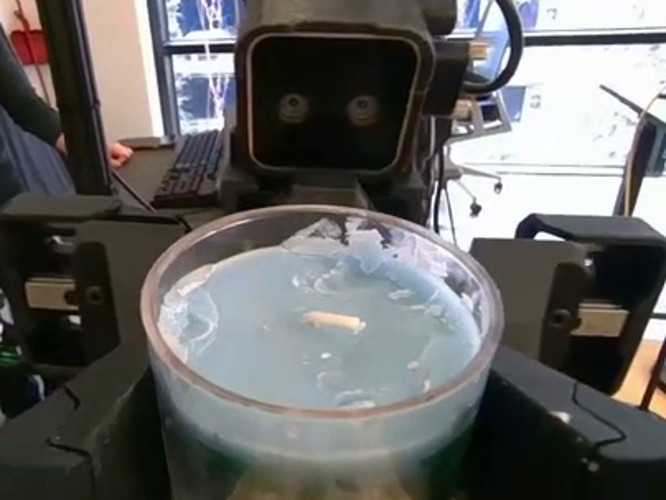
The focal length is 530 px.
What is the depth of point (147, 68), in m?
2.914
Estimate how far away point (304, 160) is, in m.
0.143
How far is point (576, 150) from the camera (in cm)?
316.0
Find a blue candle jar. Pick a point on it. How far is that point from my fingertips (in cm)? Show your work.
Where the fingertips would meet: pixel (310, 337), depth ≈ 10.9 cm
Blue candle jar: pixel (323, 317), depth ≈ 8.1 cm
Forward = object depth - fingertip depth = 8.1 - 10.9 = -2.8 cm
Right of the fingertips ≈ -0.1 cm
Down from the fingertips ≈ -0.8 cm
Straight-line distance = √(forward² + right² + down²) = √((-2.8)² + (-0.1)² + (-0.8)²) = 2.9 cm
